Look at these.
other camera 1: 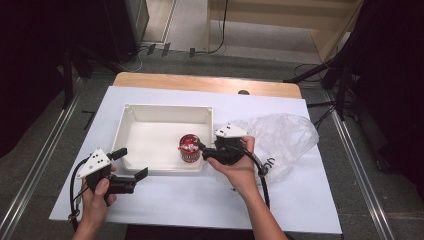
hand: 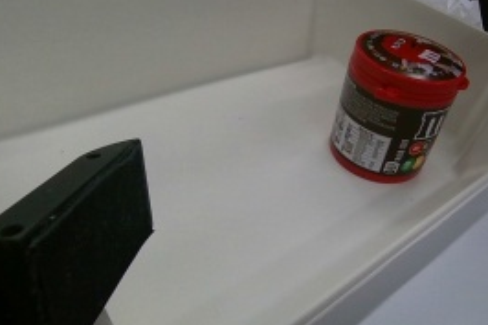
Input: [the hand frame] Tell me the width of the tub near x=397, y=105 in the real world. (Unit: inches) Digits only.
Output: 2.4
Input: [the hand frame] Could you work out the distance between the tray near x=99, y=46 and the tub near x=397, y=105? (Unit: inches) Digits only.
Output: 7.2
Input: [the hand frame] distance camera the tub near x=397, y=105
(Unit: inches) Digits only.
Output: 8.4
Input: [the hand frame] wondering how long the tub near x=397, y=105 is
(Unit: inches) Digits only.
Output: 3.6
